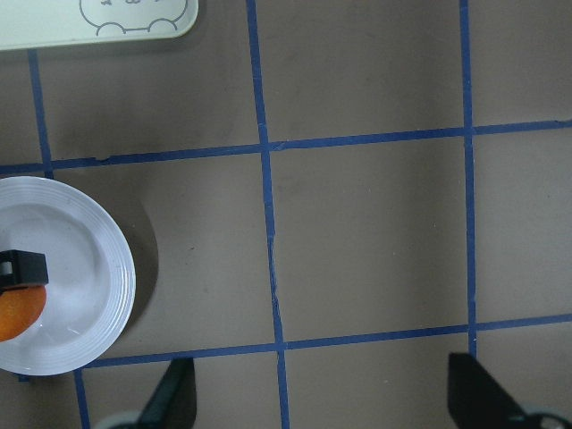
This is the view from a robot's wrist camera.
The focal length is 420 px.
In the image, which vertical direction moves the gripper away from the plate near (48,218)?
Down

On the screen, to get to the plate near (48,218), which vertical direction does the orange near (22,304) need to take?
Up

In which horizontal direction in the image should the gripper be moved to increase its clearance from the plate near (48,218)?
Right

